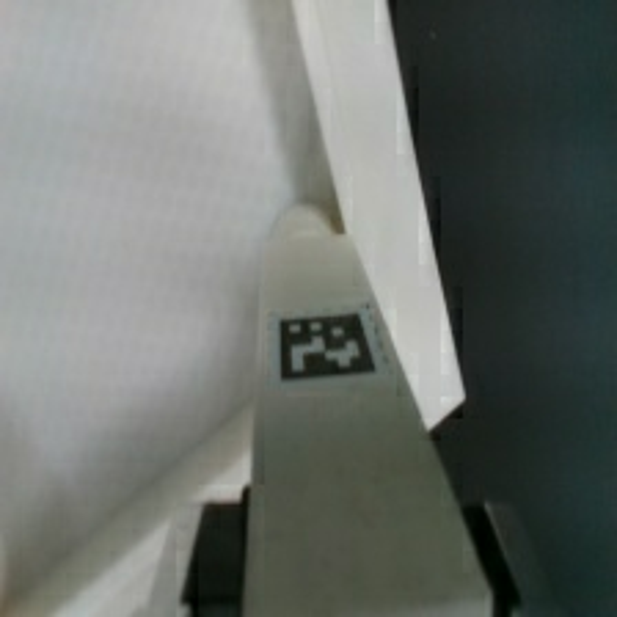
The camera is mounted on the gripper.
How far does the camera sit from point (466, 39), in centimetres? approximately 17.3 cm
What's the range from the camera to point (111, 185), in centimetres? approximately 16.9 cm
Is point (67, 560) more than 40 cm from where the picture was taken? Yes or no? no
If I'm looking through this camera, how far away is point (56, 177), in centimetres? approximately 16.7 cm
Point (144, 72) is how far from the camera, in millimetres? approximately 163 mm
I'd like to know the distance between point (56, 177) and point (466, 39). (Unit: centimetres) approximately 16.2 cm
